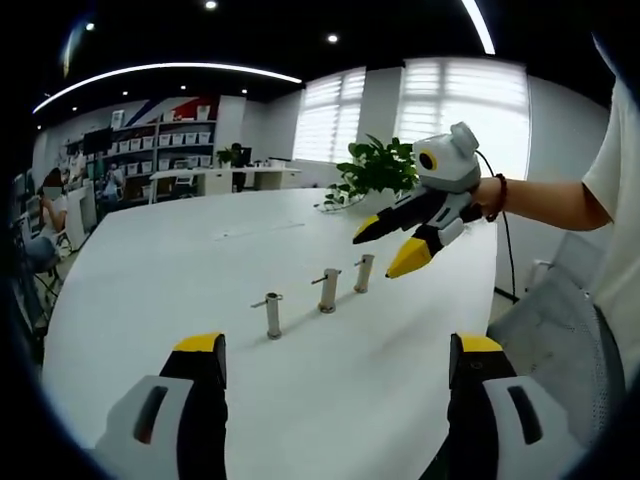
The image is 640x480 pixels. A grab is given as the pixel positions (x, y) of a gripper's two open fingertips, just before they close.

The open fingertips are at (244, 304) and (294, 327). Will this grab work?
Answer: Yes

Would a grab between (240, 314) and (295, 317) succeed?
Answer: Yes

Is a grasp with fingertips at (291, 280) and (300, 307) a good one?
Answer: No

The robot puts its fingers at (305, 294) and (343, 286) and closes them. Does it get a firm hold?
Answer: Yes

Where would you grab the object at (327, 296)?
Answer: [[294, 292], [353, 287]]

